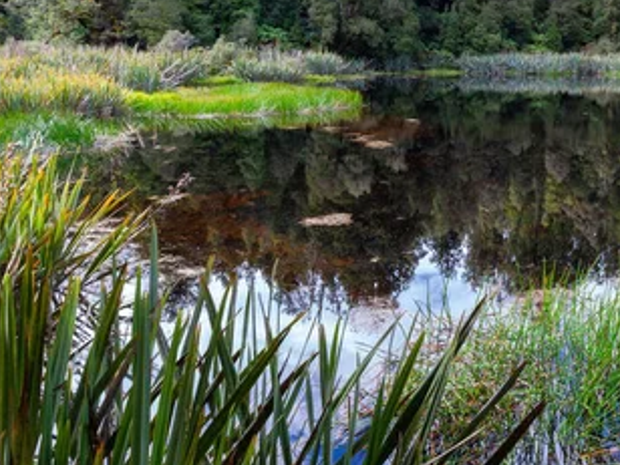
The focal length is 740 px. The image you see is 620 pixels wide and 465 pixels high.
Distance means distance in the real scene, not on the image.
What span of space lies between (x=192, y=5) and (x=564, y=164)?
23375 millimetres

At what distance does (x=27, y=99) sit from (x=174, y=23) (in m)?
16.7

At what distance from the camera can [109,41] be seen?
28.3 metres

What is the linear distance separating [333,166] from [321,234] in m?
3.59

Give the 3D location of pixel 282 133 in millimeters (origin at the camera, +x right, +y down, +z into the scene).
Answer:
(-451, -1737, 13233)

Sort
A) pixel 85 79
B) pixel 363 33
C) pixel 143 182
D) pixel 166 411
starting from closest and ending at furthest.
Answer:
pixel 166 411 → pixel 143 182 → pixel 85 79 → pixel 363 33

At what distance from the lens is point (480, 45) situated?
36701 millimetres

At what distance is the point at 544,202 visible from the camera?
26.3 feet

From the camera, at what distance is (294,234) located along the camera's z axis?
6520 mm

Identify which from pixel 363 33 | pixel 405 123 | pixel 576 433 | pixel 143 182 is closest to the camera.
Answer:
pixel 576 433

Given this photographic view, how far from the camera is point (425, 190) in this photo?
28.3 feet

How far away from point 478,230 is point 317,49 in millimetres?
25985

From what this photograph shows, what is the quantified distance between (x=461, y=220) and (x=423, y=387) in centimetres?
626

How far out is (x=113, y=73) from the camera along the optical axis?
15.5m

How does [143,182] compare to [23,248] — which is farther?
[143,182]

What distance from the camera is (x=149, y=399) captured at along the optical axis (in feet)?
3.52

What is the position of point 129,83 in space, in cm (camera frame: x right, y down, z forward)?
(-359, -303, 1575)

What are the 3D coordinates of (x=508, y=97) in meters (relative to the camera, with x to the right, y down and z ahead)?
(6.08, -4.15, 22.11)

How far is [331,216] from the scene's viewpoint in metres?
7.25

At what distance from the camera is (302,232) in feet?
21.6

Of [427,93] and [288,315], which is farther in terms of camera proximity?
[427,93]

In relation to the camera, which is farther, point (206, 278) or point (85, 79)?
point (85, 79)

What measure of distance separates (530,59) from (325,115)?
2221cm
